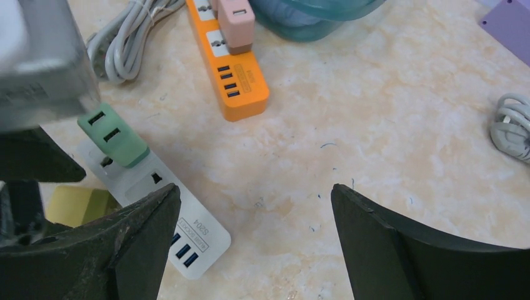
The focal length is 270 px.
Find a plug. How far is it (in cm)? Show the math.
Pixel: (115, 137)
Edges: (100, 148), (126, 123)
Span in pixels = √((126 - 100)² + (148 - 123)²) = 36 px
Physical span ≈ 2.5 cm
Depth = focal length × physical span / span in pixels = 270 × 2.5 / 36 = 18.8 cm
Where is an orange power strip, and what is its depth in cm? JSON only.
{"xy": [234, 72], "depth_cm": 27.8}
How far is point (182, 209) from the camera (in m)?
0.229
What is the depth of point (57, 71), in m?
0.077
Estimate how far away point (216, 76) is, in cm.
27.4
